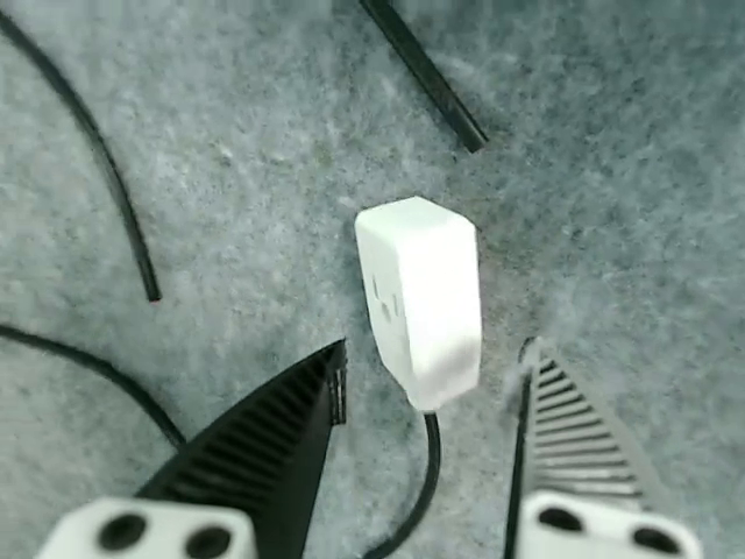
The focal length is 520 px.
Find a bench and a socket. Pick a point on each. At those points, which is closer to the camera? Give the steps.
Bench: at (605, 233), depth: about 14.2 cm
Socket: at (417, 291), depth: about 11.8 cm
Comparison: 11.8 < 14.2
Closer to the camera: socket
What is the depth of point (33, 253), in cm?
16.8
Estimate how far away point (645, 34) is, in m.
0.125
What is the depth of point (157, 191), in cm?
15.5
